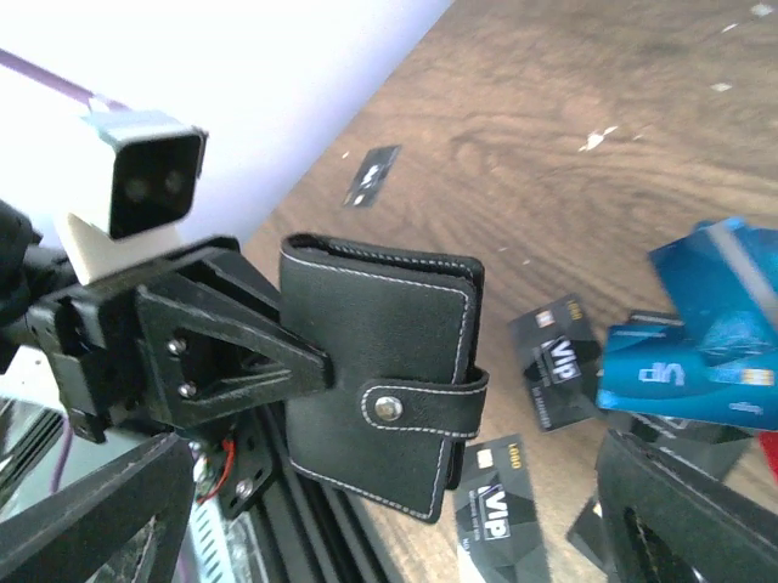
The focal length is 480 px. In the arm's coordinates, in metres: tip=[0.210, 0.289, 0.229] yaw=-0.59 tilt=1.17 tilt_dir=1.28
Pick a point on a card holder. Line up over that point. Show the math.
Card holder: pixel (393, 315)
Spot straight below the gripper: (634, 570)
Offset right in the image ≈ -0.021 m
Offset up in the image ≈ 0.060 m
Image right, in the arm's axes = (cos(yaw), sin(yaw)) = (cos(-0.59), sin(-0.59)) = (0.831, -0.556)
Image up, in the arm's axes = (-sin(yaw), cos(yaw)) = (0.556, 0.831)
Move = offset right * image right + offset up * image up = -0.021 * (0.831, -0.556) + 0.060 * (0.556, 0.831) = (0.016, 0.062) m
Target = tip + move = (0.210, 0.289) + (0.016, 0.062) = (0.226, 0.351) m
Length of the move = sqrt(0.016^2 + 0.062^2) = 0.064 m
Lined up before the move (within 0.02 m)? 0.064 >= 0.02, so no
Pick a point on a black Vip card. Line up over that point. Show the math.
Black Vip card: pixel (501, 549)
Spot straight below the gripper: (634, 570)
Offset right in the image ≈ -0.070 m
Offset up in the image ≈ 0.015 m
Image right, in the arm's axes = (cos(yaw), sin(yaw)) = (cos(-0.59), sin(-0.59)) = (0.831, -0.556)
Image up, in the arm's axes = (-sin(yaw), cos(yaw)) = (0.556, 0.831)
Move = offset right * image right + offset up * image up = -0.070 * (0.831, -0.556) + 0.015 * (0.556, 0.831) = (-0.050, 0.051) m
Target = tip + move = (0.210, 0.289) + (-0.050, 0.051) = (0.160, 0.340) m
Length of the move = sqrt((-0.050)^2 + 0.051^2) = 0.071 m
Lined up before the move (within 0.02 m)? 0.071 >= 0.02, so no
